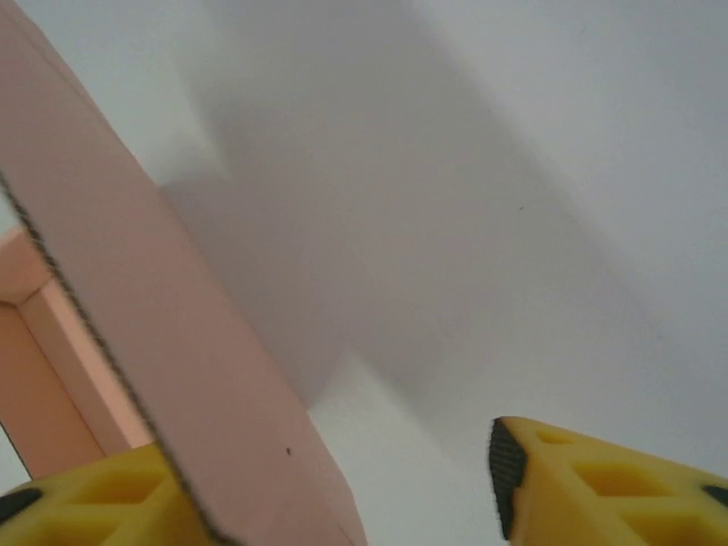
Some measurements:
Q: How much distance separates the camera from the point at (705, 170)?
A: 24 cm
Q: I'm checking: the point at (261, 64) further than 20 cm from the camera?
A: yes
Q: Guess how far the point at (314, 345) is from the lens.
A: 23 cm
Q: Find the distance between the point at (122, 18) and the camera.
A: 26 cm
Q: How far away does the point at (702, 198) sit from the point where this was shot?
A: 24 cm
